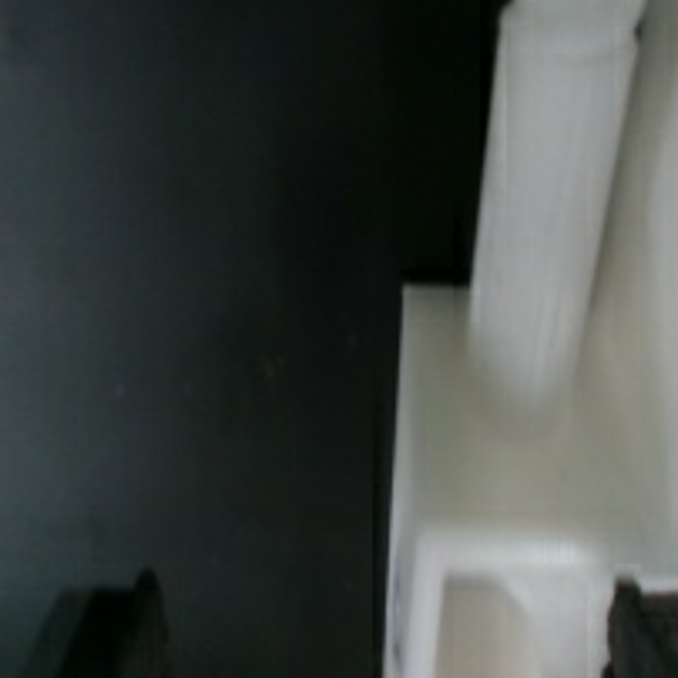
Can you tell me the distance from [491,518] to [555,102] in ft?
0.100

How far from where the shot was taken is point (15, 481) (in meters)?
0.111

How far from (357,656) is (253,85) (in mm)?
82

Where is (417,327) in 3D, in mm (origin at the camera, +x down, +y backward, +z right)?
(-1, -86, 13)

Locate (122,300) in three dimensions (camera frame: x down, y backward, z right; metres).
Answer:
(-0.004, -0.094, -0.038)

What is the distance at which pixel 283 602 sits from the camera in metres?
0.121

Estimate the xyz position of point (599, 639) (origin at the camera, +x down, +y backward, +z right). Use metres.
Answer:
(0.038, -0.120, 0.059)

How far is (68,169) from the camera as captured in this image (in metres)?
0.086

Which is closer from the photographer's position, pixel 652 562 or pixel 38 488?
pixel 652 562

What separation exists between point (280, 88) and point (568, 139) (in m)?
0.041

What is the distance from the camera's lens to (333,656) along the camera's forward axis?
12.8cm

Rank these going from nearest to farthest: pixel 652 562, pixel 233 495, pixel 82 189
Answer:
pixel 652 562 < pixel 82 189 < pixel 233 495

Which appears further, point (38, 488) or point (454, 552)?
point (38, 488)

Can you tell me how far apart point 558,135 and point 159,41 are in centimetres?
5.6

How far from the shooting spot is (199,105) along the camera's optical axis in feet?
0.267

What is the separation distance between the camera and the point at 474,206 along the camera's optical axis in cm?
8.5

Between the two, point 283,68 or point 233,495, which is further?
point 233,495

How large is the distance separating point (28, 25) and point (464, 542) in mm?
75

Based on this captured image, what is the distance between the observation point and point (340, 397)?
100mm

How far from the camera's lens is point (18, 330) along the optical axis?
98 millimetres

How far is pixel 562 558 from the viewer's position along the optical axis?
0.225 feet

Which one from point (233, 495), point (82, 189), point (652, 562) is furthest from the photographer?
point (233, 495)
